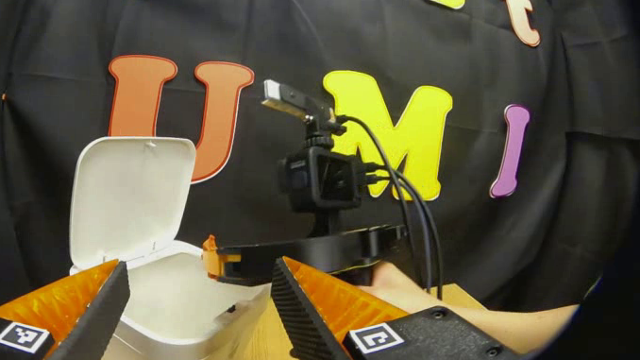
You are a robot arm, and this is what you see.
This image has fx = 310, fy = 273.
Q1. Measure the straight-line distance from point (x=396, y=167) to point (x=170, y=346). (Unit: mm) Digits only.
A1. 553

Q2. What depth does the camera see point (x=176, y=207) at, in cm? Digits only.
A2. 36.9

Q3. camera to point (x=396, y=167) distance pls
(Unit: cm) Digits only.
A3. 64.2

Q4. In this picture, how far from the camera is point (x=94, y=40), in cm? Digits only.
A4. 43.2

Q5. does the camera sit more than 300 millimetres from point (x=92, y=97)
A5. yes

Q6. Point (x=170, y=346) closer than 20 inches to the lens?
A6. yes

